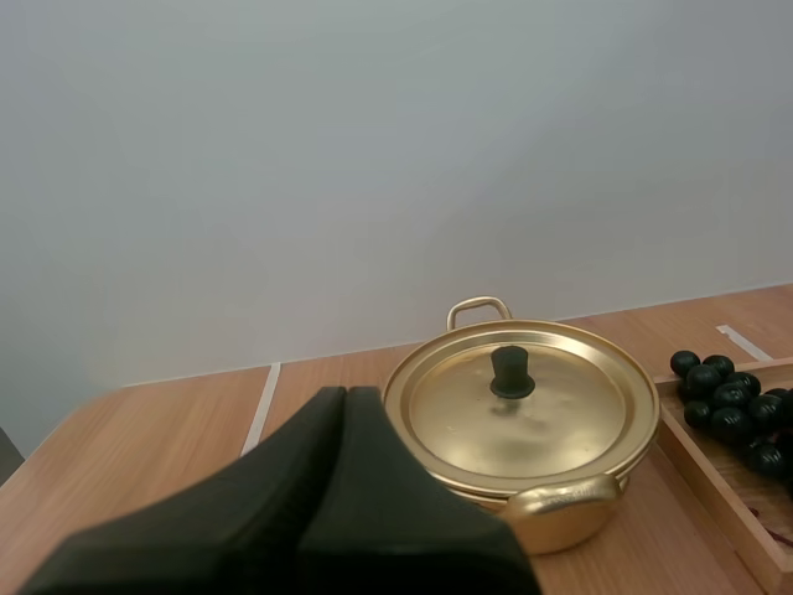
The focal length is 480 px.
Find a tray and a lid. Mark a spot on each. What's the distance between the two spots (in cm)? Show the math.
Tray: pixel (725, 486), depth ≈ 27.7 cm
Lid: pixel (508, 405), depth ≈ 29.2 cm
Offset across the image ≈ 13.1 cm
Depth offset = 29.2 − 27.7 = 1.5 cm
Total distance = √(offset across the image² + depth offset²) = √(13.1² + 1.5²) = 13.2 cm
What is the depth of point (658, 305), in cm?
51.8
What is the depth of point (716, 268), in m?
0.505
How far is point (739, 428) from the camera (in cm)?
29.3
